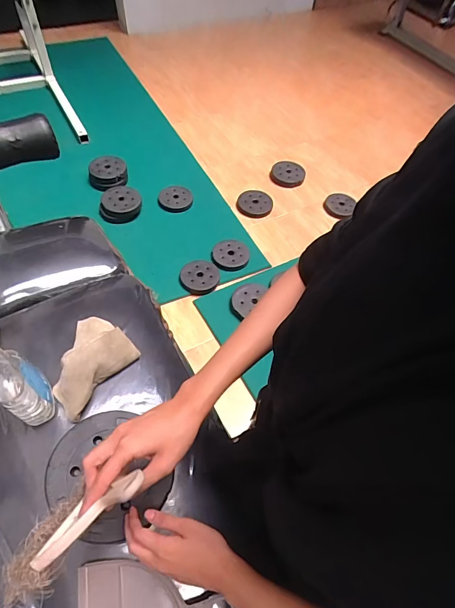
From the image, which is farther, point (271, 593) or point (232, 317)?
point (232, 317)

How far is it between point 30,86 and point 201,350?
2020 millimetres

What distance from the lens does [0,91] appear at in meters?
2.198

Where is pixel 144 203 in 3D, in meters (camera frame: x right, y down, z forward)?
(-0.395, -0.468, 1.727)

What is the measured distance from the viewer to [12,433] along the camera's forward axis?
524 millimetres

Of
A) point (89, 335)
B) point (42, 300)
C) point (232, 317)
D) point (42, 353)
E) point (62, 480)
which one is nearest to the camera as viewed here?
point (62, 480)

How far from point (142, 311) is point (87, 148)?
160.0 centimetres

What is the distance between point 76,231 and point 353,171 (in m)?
1.589

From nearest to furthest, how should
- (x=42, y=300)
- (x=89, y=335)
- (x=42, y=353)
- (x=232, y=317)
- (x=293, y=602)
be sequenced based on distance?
(x=293, y=602), (x=89, y=335), (x=42, y=353), (x=42, y=300), (x=232, y=317)

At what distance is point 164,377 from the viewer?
2.014ft

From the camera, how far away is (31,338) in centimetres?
62.8

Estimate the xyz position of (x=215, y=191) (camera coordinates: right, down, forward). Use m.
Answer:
(-0.064, -0.561, 1.866)

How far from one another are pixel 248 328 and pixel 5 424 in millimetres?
417

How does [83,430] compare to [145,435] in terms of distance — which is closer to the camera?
[145,435]

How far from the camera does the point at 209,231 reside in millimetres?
1700

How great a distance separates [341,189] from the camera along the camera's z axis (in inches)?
74.79

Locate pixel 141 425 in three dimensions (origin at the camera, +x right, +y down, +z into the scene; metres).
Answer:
(-0.086, 0.122, 0.344)

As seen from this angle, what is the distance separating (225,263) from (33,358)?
3.473 feet

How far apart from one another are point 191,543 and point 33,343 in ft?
1.464

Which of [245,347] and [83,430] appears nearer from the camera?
[245,347]

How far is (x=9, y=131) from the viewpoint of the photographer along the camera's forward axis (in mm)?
1063

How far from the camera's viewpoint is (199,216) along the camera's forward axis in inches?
69.26

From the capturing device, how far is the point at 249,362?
15.52 inches
